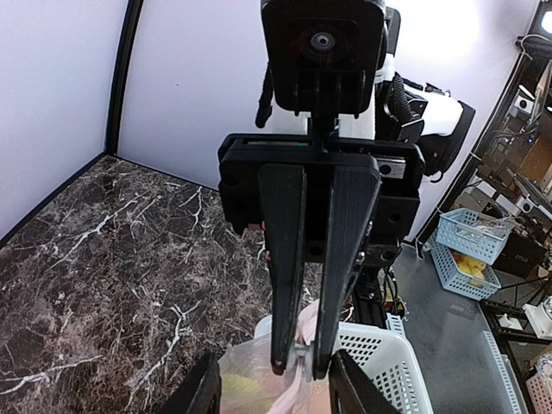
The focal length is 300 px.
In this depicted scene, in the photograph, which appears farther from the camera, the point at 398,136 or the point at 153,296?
the point at 153,296

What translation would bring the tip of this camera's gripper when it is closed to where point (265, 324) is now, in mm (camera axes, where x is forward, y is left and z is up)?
(281, 7, -101)

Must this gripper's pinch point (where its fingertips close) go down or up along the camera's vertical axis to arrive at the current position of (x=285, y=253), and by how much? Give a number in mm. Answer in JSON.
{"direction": "up", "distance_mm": 38}

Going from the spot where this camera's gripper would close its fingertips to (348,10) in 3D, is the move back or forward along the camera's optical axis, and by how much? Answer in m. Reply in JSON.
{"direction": "back", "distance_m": 0.025}

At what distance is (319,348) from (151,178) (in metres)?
0.730

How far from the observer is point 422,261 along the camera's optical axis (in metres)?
0.838

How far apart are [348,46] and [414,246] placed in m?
0.953

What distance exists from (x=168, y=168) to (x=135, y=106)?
20.9 cm

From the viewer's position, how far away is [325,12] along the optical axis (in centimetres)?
6.9

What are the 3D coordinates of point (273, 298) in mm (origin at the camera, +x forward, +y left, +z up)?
(99, -2, -31)

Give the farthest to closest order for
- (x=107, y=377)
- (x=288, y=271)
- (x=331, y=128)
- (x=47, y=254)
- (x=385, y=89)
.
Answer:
(x=47, y=254) > (x=107, y=377) > (x=385, y=89) > (x=331, y=128) > (x=288, y=271)

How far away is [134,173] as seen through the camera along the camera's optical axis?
72.1cm

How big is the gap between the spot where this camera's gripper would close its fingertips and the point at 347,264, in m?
0.043

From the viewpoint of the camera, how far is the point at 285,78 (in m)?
0.093

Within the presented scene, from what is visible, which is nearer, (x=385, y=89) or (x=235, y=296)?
(x=385, y=89)

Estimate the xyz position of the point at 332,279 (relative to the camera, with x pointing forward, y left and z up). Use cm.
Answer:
(9.8, -2.2, -2.4)

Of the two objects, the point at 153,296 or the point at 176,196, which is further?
the point at 176,196

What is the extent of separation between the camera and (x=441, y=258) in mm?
801

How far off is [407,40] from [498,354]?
2.842 ft

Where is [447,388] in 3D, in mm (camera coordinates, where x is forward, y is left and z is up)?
(466, -378, -382)

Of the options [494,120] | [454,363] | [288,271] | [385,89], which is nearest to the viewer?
[288,271]

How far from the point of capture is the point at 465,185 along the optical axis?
75.7cm

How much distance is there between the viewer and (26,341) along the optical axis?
298 millimetres

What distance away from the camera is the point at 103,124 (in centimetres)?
72.5

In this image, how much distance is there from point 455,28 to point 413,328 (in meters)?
0.739

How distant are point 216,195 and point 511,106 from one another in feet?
2.854

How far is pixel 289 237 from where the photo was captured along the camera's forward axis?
10.7cm
